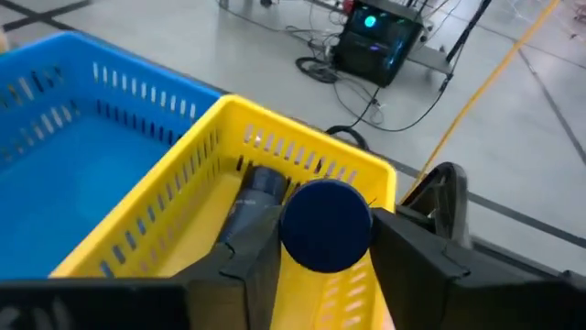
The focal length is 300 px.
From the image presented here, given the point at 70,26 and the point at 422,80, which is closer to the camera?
the point at 70,26

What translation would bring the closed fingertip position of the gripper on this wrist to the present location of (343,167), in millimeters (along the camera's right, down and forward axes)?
(17, -19, 60)

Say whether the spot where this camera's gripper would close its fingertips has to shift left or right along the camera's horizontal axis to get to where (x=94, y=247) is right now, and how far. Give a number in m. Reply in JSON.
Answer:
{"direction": "left", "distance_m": 0.077}

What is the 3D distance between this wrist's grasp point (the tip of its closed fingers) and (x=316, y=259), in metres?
0.021

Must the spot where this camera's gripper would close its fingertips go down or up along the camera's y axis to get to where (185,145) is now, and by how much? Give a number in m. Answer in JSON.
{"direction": "up", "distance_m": 0.029}

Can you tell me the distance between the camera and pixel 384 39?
76.97 inches

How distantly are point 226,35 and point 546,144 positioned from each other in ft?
7.899

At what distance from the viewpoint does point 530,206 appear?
1.616 meters

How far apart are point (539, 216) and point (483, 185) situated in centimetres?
31.7

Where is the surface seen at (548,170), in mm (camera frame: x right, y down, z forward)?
(1631, 20, 1909)

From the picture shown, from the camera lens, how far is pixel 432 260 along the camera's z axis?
0.217 ft

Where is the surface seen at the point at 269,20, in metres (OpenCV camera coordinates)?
(-0.204, -1.169, 2.365)

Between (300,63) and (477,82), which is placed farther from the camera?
(477,82)

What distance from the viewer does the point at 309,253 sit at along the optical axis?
9.2 centimetres

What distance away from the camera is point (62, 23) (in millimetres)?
1622

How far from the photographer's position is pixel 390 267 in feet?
0.284

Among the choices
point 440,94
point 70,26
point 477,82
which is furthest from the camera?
point 477,82

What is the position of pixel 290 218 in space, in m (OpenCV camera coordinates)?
(-0.001, 0.016, 0.092)

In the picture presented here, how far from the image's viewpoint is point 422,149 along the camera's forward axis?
174.9 cm

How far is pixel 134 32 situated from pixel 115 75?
6.370ft

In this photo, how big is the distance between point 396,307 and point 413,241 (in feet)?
0.070

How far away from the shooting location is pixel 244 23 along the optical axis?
88.43 inches

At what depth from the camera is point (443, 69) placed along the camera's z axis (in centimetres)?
228.1

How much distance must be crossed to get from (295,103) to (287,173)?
1603 millimetres

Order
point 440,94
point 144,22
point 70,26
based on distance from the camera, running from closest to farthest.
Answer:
point 70,26, point 144,22, point 440,94

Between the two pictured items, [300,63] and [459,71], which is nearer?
[300,63]

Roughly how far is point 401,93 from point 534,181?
39.10 inches
